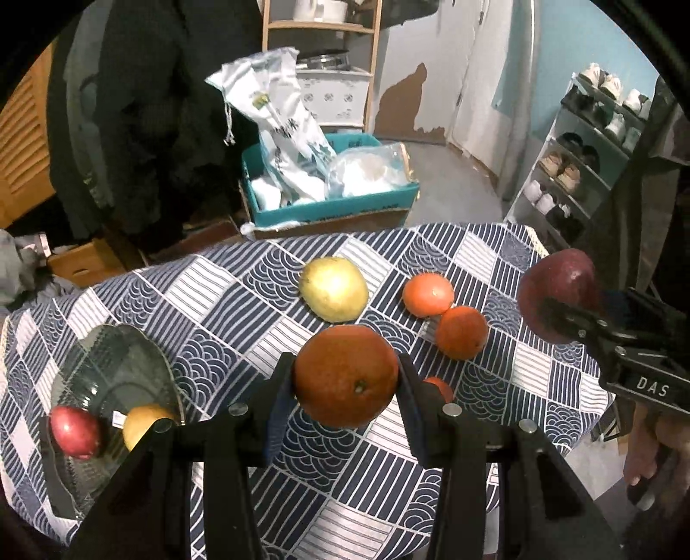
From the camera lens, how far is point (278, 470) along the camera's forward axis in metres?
0.20

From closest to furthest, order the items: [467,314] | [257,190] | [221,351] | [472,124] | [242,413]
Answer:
[242,413]
[221,351]
[467,314]
[257,190]
[472,124]

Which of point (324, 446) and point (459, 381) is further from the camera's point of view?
point (459, 381)

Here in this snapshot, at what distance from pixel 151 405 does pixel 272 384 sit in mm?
188

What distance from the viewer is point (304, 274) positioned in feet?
0.92

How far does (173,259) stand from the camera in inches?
26.14

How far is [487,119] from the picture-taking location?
49.21 inches

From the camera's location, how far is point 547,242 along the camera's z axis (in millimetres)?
955

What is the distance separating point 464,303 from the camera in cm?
35.7

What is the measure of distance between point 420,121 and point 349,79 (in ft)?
3.94

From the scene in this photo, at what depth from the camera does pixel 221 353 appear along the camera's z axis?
25.1 cm

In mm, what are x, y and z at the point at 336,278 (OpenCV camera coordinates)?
(-7, -13, 274)

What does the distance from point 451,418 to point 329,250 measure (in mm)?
300

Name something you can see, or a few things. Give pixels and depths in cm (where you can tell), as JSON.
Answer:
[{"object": "small orange", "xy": [442, 387]}, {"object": "glass bowl", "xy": [112, 370]}, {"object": "yellow pear", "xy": [334, 288], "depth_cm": 27.1}, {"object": "teal box", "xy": [327, 206], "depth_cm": 47.0}, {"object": "yellow fruit", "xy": [145, 424]}, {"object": "shoe rack", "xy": [581, 151]}]

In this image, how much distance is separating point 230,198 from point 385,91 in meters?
1.25

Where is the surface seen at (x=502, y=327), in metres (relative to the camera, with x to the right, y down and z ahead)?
(0.236, 0.054, 0.339)

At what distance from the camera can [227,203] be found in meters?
0.64

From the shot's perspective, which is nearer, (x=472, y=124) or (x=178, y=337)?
(x=178, y=337)
